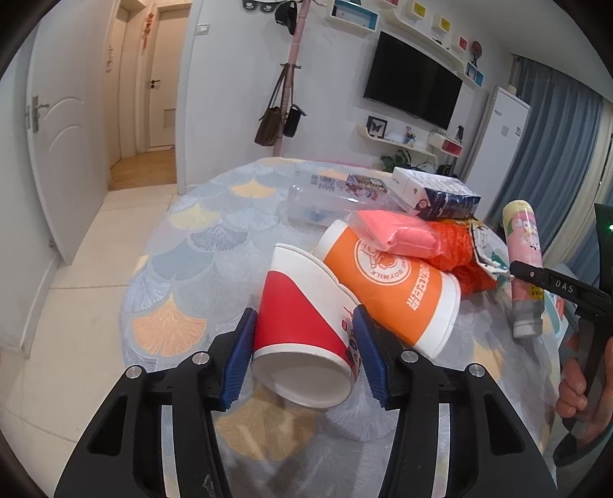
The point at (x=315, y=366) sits 0.3 feet from the camera.
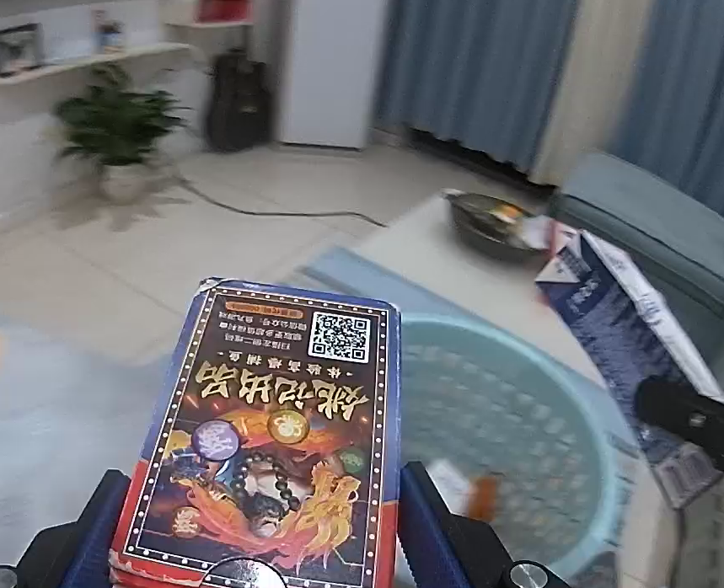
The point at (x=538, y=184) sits 8.7 feet from the camera.
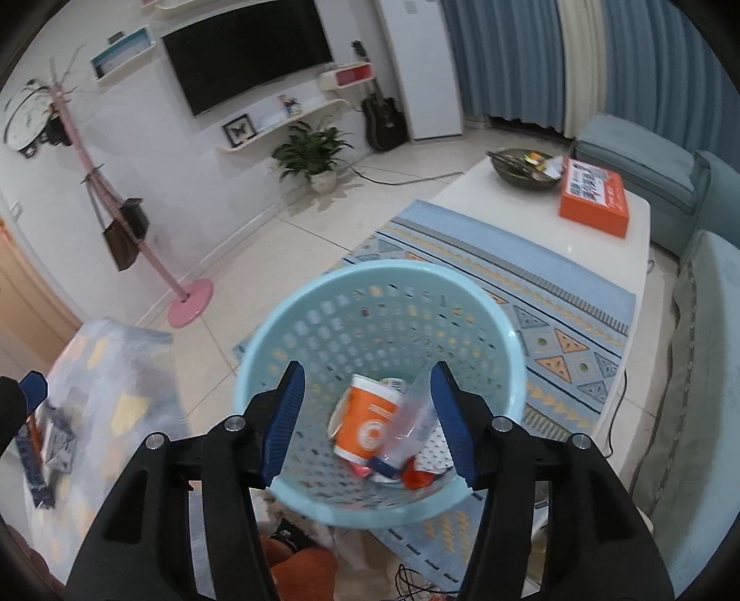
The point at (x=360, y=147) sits 6.8 feet from the camera.
